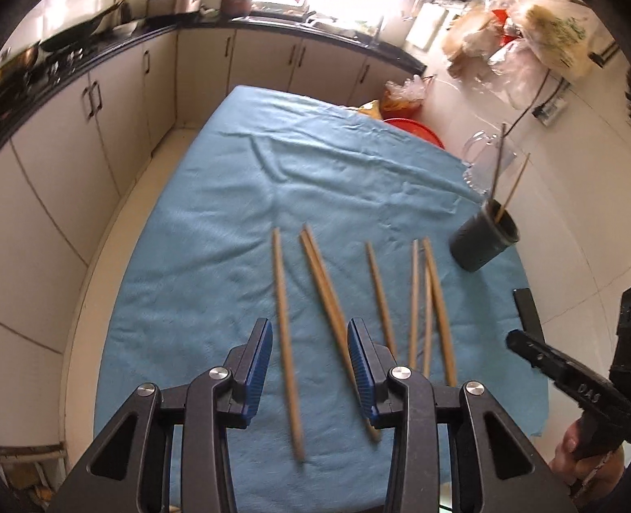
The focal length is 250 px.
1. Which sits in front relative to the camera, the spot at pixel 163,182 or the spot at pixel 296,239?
the spot at pixel 296,239
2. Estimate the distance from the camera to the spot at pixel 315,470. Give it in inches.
6.2 inches
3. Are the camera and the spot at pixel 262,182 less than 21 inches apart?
yes
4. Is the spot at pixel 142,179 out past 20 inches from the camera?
yes
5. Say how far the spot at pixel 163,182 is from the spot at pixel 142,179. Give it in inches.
5.6 inches
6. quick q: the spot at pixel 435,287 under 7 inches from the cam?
no
